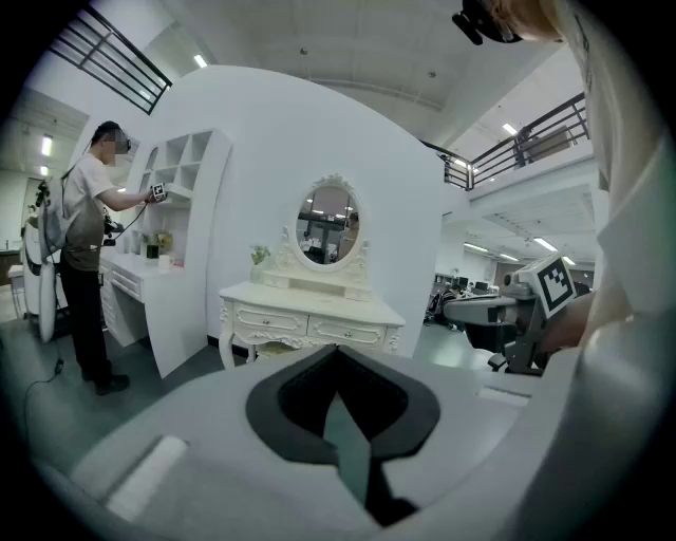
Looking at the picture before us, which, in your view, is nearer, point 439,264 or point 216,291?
point 216,291

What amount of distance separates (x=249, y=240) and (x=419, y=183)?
1.515 meters

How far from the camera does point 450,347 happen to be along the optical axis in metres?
2.124

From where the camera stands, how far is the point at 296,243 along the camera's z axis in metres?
1.154

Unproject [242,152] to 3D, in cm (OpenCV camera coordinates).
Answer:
(-88.0, -106.0, 113.2)

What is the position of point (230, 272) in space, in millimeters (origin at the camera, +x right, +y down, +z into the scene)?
(-930, 30, 1220)

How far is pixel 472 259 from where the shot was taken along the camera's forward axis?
3970 mm

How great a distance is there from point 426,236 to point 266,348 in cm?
145.6

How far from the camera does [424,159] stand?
118.1 centimetres

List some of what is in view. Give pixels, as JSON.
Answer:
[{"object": "oval mirror", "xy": [330, 223]}]

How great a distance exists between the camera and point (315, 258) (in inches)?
47.76

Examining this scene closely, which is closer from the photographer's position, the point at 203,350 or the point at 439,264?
the point at 203,350

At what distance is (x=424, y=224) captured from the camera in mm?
1224

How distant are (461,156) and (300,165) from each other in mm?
3973

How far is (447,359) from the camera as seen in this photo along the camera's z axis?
176.7cm

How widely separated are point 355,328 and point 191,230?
138.4 cm

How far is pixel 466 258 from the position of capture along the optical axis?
3.968 m

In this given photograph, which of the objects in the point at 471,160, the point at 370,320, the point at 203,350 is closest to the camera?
the point at 370,320
